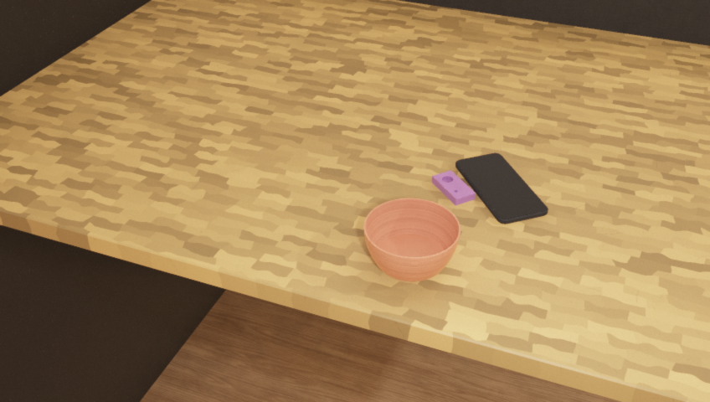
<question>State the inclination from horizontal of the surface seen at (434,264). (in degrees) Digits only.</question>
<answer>79</answer>
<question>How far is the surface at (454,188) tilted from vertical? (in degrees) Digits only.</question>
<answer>89</answer>
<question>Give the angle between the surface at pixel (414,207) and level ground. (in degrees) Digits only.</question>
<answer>82</answer>
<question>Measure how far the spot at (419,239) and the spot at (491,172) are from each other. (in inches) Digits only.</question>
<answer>7.1</answer>
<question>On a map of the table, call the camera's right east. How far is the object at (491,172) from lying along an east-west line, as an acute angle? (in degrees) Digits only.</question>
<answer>72</answer>
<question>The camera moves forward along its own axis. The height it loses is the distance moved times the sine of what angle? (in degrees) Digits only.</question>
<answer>37</answer>
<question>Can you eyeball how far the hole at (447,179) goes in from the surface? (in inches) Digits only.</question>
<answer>0.2</answer>
